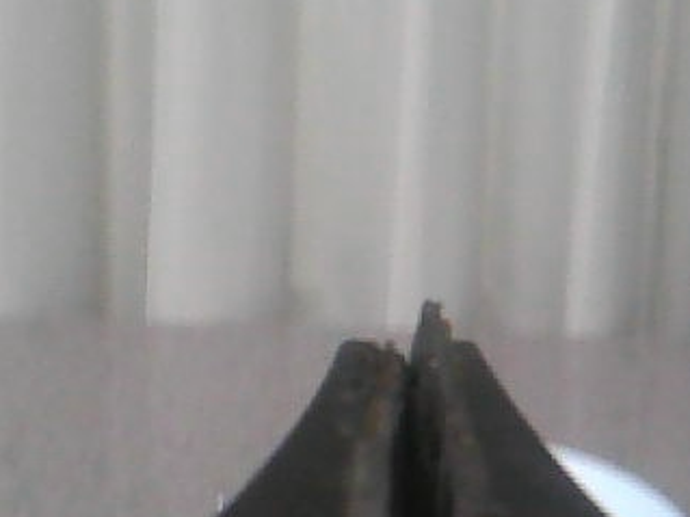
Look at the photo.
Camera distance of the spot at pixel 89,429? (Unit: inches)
23.5 in

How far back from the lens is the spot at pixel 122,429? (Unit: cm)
59.7 cm

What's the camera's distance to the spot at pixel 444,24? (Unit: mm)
742 mm

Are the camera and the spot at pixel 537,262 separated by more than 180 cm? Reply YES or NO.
NO

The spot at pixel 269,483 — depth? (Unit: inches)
3.5 in

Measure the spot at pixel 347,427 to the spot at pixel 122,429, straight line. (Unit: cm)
51.7 cm

